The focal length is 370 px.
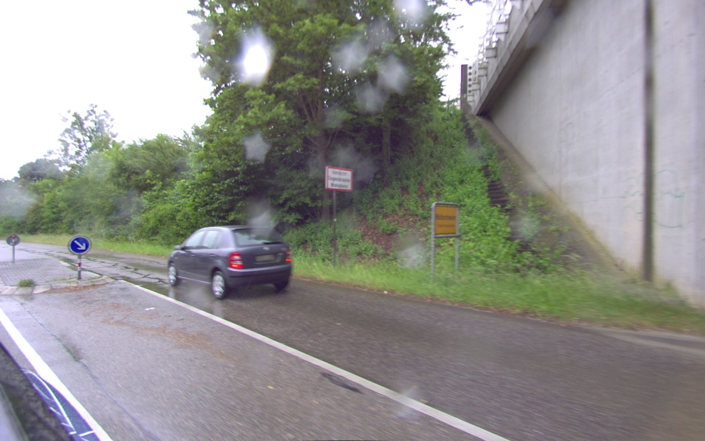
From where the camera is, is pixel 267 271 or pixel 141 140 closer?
pixel 267 271

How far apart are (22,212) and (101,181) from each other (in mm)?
28263

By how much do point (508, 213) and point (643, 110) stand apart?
4572 mm

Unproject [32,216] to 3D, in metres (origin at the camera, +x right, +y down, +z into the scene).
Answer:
(-37.06, -0.29, 43.21)

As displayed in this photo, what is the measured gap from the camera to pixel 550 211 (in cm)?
1057

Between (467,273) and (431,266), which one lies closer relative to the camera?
(467,273)

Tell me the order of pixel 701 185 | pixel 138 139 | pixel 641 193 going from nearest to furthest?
pixel 701 185, pixel 641 193, pixel 138 139

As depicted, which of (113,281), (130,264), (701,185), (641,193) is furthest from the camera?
(130,264)

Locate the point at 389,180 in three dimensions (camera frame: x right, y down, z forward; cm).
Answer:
(198, -172, 1705)

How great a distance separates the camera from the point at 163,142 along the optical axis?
27.7 meters

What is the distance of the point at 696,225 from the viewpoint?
18.9ft

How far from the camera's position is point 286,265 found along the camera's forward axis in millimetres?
6741

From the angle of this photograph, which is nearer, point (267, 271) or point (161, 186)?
point (267, 271)

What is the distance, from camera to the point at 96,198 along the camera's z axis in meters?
26.5

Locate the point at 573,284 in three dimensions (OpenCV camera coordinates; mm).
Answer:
(3925, 1106, 6347)

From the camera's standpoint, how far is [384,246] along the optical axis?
12289mm

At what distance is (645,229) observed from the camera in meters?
7.01

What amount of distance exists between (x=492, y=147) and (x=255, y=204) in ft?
33.7

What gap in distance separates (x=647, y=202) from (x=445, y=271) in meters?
4.05

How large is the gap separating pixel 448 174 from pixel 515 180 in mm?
2564

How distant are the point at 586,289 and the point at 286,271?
5.24m

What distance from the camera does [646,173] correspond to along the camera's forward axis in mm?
6843

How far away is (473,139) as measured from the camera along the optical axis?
1930 cm
